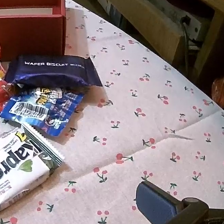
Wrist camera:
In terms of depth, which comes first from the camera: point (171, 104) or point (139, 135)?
point (139, 135)
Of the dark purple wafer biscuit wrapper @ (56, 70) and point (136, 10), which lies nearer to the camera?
the dark purple wafer biscuit wrapper @ (56, 70)
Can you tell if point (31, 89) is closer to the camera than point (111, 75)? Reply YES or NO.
YES
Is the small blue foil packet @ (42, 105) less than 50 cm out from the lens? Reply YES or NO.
YES
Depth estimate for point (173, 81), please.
around 34.5 cm
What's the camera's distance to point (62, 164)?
around 22.7 cm
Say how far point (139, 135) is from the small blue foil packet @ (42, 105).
around 10.6 cm
